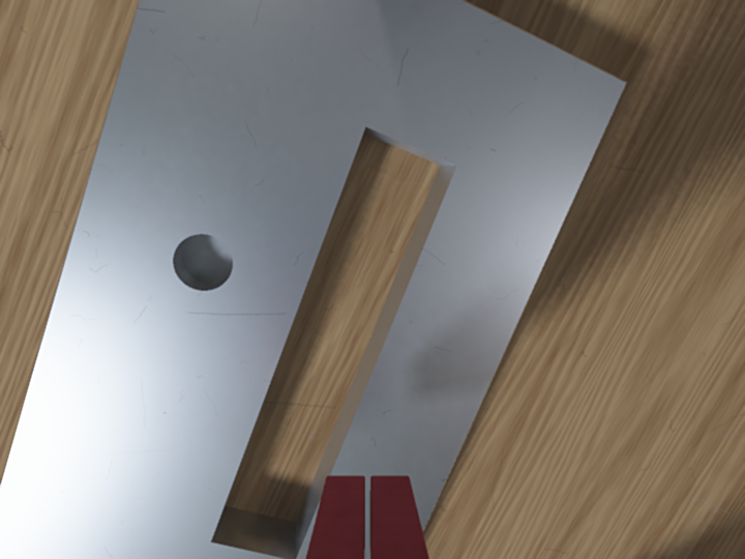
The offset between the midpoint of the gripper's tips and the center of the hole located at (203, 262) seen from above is 6.1 cm.
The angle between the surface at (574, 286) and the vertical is 90°.
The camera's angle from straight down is 15°.
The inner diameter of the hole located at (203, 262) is 1.4 cm.
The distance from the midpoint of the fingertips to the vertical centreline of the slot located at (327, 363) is 2.3 cm.
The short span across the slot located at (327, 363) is 2.4 cm.
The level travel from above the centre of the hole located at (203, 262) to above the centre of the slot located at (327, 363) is 3.9 cm.
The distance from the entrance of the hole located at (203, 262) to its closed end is 0.8 cm.
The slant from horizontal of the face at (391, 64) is 0°.
